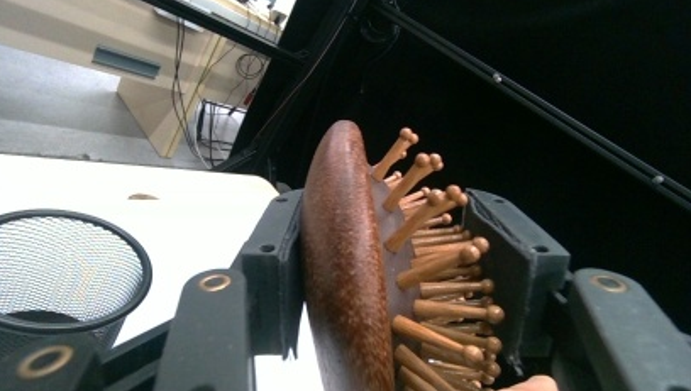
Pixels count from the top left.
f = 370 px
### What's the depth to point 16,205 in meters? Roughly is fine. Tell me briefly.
Close to 0.3 metres.

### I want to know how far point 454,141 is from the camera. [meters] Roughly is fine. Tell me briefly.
Approximately 1.3 metres.

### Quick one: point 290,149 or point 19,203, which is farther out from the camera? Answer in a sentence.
Point 290,149 is the farther one.

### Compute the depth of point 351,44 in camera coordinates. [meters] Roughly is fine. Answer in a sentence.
Its depth is about 1.4 metres.

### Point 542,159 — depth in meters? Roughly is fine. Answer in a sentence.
It's 1.1 metres away.

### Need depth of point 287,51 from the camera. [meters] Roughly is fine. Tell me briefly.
1.3 metres or so.

